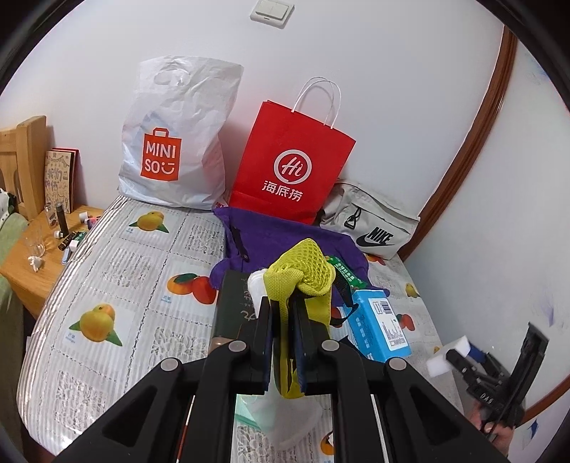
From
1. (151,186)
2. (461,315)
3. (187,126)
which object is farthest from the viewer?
(461,315)

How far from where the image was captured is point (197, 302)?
0.305 meters

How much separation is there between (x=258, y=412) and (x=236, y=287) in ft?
0.581

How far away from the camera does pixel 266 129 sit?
0.429 meters

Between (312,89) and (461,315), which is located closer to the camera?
(312,89)

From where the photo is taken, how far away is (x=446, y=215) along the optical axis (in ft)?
2.255

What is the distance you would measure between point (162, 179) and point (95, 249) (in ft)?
0.608

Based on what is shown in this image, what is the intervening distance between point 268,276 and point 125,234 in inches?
14.60

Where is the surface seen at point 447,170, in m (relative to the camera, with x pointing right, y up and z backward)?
(0.635, 0.252, -0.664)

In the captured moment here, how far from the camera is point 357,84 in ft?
1.560

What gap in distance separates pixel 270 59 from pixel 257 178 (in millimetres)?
314

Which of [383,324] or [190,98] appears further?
[383,324]

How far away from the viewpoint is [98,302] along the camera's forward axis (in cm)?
22.0

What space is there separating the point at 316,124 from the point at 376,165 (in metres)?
0.305

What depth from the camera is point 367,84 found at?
1.565 feet

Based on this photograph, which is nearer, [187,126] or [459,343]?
[459,343]

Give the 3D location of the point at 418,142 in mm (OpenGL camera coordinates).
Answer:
(445, 305, -594)

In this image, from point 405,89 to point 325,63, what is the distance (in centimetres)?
25.8

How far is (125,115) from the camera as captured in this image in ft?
1.382

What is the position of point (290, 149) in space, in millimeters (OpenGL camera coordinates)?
(13, 179, -457)

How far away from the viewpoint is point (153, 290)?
285 millimetres

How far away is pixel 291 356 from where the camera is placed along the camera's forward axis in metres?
0.098

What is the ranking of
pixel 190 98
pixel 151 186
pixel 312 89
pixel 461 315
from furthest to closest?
pixel 461 315, pixel 312 89, pixel 151 186, pixel 190 98
